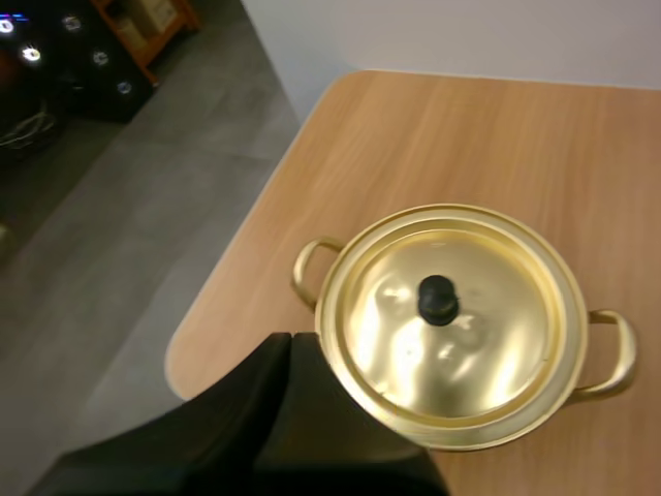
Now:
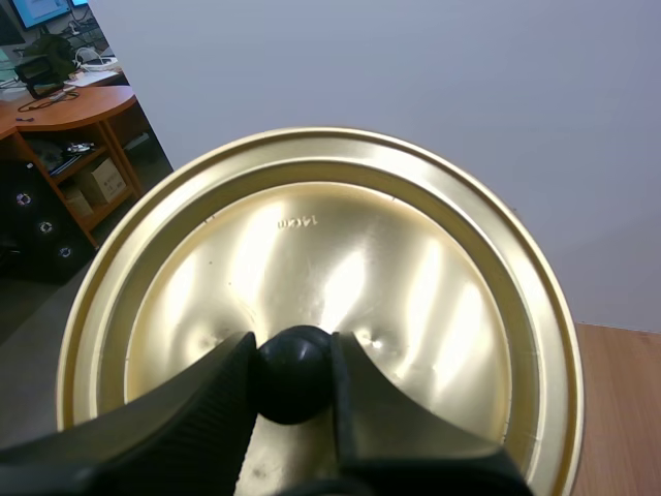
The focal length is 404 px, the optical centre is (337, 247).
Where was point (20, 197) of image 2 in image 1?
[67, 21]
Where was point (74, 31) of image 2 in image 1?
out of view
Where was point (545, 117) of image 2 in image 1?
out of view
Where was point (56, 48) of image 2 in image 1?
out of view
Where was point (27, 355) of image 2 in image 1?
[103, 189]
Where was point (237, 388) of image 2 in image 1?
on the gripper
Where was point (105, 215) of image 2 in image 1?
[160, 48]
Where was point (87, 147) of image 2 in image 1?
out of view
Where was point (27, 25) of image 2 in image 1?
out of view
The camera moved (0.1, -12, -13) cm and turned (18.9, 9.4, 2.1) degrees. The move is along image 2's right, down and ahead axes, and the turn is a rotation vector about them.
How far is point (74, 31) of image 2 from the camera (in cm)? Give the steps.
Same point in image 1: out of view, so can't triangulate
Estimated depth ≈ 247.7 cm
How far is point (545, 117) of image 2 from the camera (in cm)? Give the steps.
Same point in image 1: out of view, so can't triangulate
Estimated depth ≈ 39.9 cm
